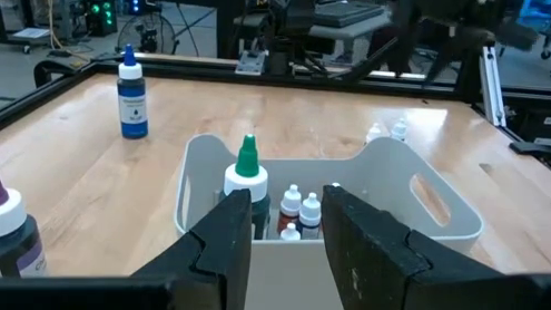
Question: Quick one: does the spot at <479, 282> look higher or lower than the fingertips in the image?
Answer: lower

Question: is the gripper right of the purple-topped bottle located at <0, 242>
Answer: yes

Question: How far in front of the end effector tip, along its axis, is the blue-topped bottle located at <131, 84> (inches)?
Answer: 12.9

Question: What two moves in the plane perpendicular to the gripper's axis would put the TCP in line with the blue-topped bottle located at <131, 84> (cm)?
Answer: left by 15.3 and down by 3.7

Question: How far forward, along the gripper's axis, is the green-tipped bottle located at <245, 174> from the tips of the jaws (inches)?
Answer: 4.9

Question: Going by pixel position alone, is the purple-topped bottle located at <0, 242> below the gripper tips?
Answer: yes

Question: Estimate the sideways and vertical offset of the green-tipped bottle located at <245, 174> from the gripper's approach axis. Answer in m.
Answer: left by 0.014 and down by 0.055

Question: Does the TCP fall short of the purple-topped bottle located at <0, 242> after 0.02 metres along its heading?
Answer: yes

